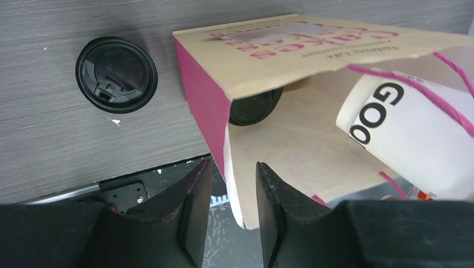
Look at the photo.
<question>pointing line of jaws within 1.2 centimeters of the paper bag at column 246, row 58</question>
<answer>no</answer>
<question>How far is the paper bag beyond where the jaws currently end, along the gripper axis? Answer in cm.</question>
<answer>8.5 centimeters more.</answer>
